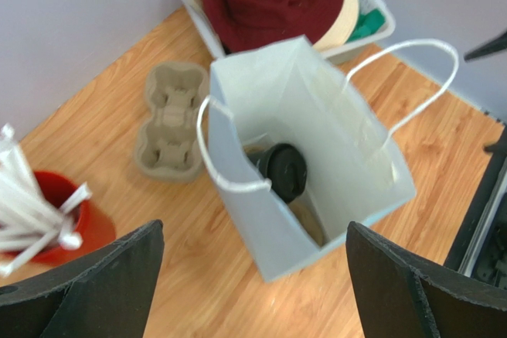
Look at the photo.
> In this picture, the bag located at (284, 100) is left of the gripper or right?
right
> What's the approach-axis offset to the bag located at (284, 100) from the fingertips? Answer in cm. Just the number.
30
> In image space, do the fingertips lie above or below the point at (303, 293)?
above
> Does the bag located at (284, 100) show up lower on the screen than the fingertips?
no
